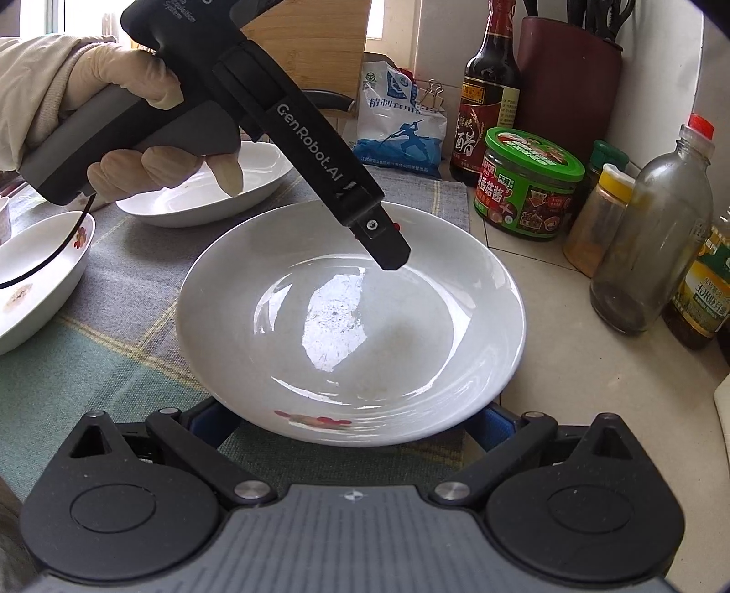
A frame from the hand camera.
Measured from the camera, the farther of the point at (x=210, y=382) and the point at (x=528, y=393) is the point at (x=528, y=393).
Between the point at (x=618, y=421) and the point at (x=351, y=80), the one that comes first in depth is the point at (x=618, y=421).
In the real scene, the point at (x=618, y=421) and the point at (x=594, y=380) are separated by 129 mm, point to point.
